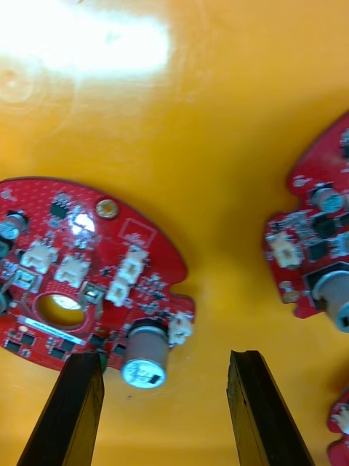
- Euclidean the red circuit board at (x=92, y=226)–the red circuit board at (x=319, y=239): 7.7 centimetres
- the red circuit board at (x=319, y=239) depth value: 9.4 centimetres
